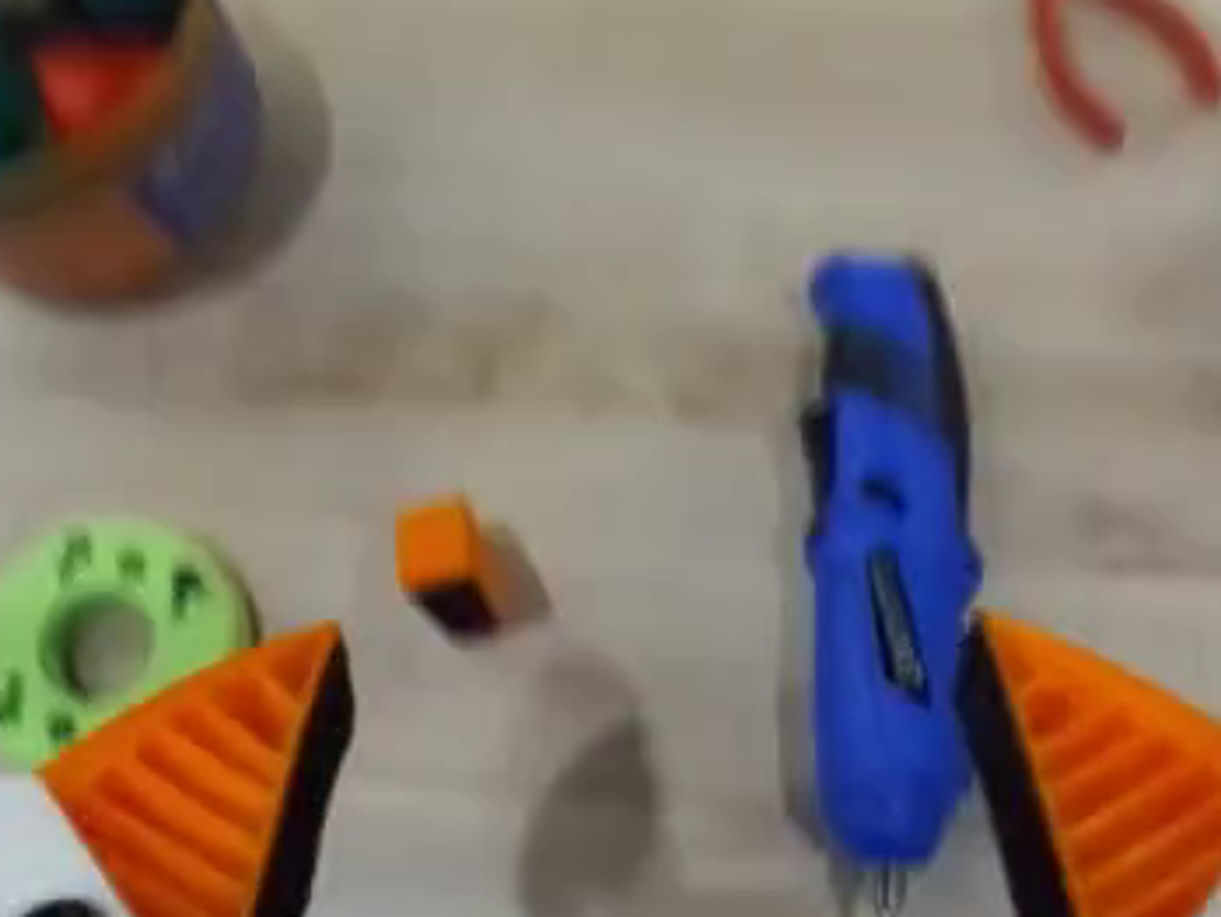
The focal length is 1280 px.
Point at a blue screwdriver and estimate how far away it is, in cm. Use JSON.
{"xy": [893, 565], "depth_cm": 38.6}
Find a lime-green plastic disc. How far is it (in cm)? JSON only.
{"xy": [110, 565], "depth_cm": 41.5}
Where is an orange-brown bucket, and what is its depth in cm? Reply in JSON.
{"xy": [85, 222], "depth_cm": 39.4}
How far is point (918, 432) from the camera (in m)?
0.402
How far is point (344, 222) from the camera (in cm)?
46.8
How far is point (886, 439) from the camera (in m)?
0.401
